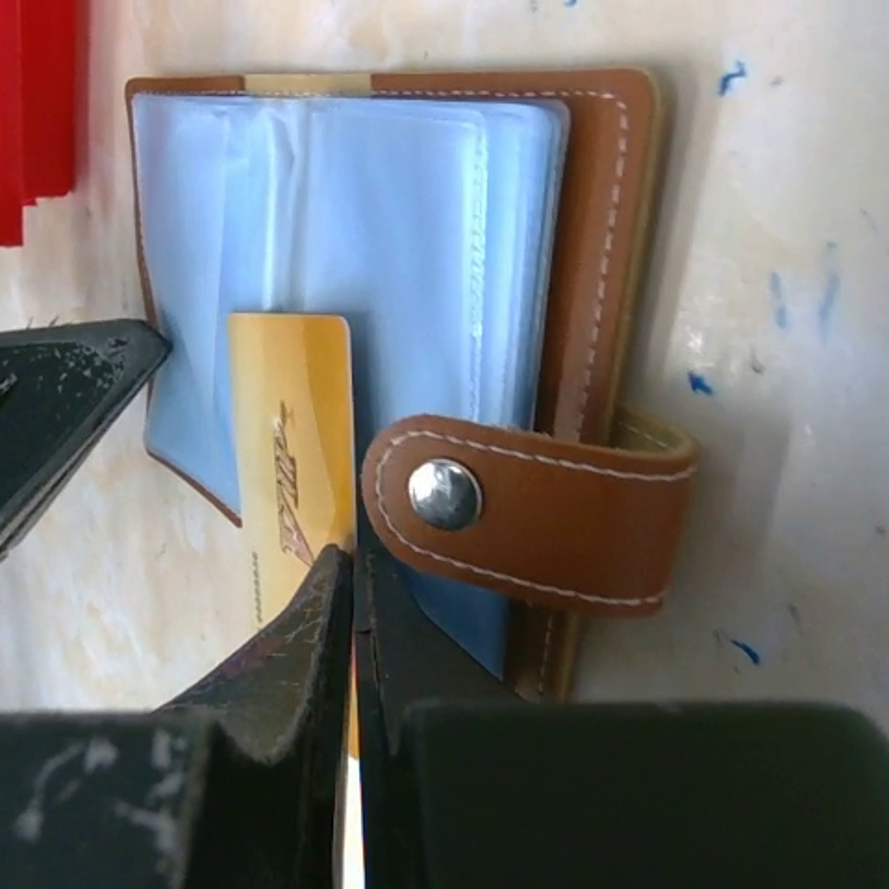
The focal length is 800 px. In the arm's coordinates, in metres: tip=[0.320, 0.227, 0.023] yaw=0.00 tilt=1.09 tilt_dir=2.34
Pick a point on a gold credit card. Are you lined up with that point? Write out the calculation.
Gold credit card: at (293, 454)
Going straight down, the gripper lands at: (404, 550)
Error right in the image ≈ -0.020 m
Error up in the image ≈ 0.017 m
Image right, in the arm's axes = (cos(yaw), sin(yaw)) = (cos(0.00), sin(0.00)) = (1.000, 0.000)
Image up, in the arm's axes = (-sin(yaw), cos(yaw)) = (0.000, 1.000)
Move = error right · image right + error up · image up = -0.020 · (1.000, 0.000) + 0.017 · (0.000, 1.000) = (-0.020, 0.017) m
New position = tip + move = (0.320, 0.227) + (-0.020, 0.017) = (0.300, 0.244) m
Length of the move = √((-0.020)² + 0.017²) = 0.026 m
Lined up (within 0.02 m)? 0.026 ≥ 0.02, so no
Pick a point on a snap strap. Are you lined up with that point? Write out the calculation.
Snap strap: at (523, 510)
Going straight down, the gripper lands at: (404, 550)
Error right in the image ≈ 0.050 m
Error up in the image ≈ 0.021 m
Image right, in the arm's axes = (cos(yaw), sin(yaw)) = (cos(0.00), sin(0.00)) = (1.000, 0.000)
Image up, in the arm's axes = (-sin(yaw), cos(yaw)) = (0.000, 1.000)
Move = error right · image right + error up · image up = 0.050 · (1.000, 0.000) + 0.021 · (0.000, 1.000) = (0.050, 0.021) m
New position = tip + move = (0.320, 0.227) + (0.050, 0.021) = (0.370, 0.248) m
Length of the move = √(0.050² + 0.021²) = 0.054 m
Lined up (within 0.02 m)? 0.054 ≥ 0.02, so no
